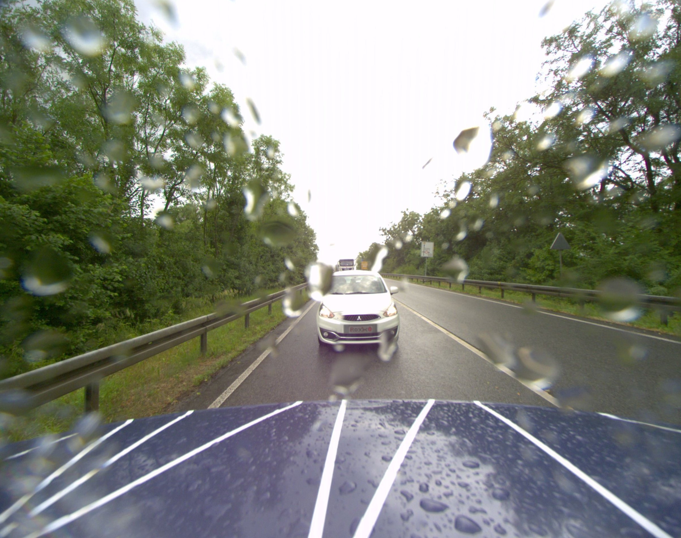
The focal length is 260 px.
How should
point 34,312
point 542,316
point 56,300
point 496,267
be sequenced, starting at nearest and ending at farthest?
point 34,312, point 56,300, point 542,316, point 496,267

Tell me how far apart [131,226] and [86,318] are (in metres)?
3.59

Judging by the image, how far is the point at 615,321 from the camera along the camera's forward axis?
6734 millimetres

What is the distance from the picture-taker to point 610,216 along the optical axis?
1259 centimetres

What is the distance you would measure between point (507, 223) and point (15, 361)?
24359 millimetres

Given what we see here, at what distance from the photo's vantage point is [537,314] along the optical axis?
8367 millimetres

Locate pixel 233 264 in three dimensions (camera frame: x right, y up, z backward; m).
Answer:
(-5.55, 0.26, -13.53)

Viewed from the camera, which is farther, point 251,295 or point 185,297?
point 251,295

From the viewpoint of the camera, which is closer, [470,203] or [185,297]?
[185,297]

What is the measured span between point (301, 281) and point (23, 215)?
23195 mm

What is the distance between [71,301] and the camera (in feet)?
17.4

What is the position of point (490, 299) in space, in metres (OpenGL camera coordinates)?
(7.01, -1.45, -11.85)

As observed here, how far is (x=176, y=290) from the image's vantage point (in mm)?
8805

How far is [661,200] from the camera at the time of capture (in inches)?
392

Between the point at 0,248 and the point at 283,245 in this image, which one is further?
the point at 283,245

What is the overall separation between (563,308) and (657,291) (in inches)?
112

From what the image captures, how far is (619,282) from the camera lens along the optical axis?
8.77 metres

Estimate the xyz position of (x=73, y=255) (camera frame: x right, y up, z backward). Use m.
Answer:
(-6.14, 0.32, -6.06)

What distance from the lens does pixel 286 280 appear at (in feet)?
71.0

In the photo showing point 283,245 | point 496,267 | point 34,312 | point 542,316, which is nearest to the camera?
point 34,312

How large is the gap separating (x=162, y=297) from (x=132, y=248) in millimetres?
1712

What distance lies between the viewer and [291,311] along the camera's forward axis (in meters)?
9.80

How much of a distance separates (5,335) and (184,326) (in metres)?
3.88
